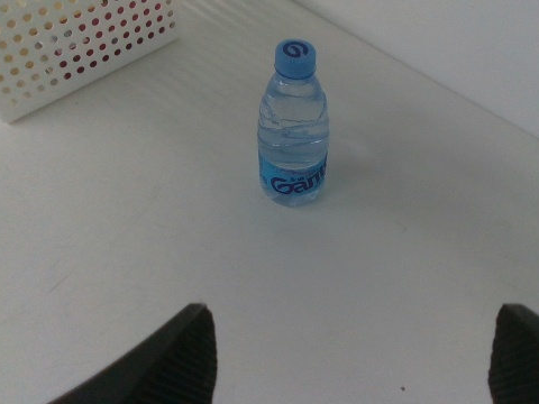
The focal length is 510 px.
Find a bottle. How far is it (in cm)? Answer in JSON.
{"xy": [293, 129], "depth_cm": 42.1}
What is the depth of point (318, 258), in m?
0.476
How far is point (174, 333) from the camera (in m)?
0.098
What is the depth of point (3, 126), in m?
0.538
